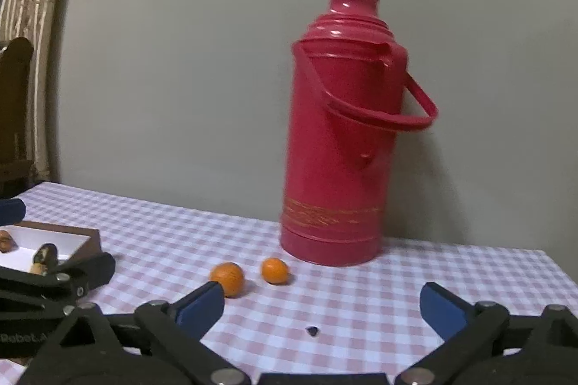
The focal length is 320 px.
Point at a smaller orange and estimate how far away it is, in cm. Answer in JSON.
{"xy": [275, 271], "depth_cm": 35.7}
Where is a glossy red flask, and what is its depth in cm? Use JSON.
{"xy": [352, 78], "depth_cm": 35.1}
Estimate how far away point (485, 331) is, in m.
0.07
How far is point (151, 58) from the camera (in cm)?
53.3
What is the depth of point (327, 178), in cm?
39.1
